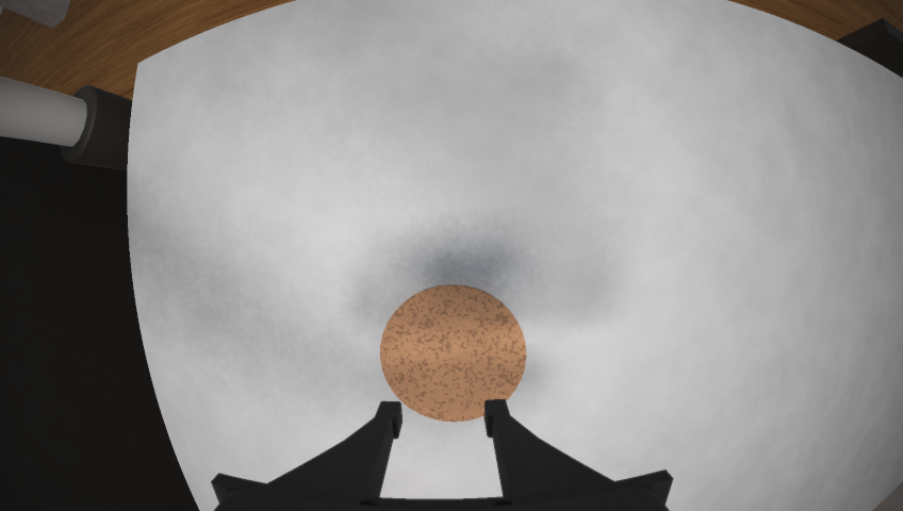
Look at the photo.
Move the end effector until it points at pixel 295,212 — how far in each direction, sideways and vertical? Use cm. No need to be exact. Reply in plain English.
11 cm left and 9 cm up should do it.

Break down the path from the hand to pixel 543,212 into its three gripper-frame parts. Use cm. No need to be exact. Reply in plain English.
Looks like 7 cm right, 9 cm up and 10 cm forward.

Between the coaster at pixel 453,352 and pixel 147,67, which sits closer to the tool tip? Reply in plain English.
the coaster

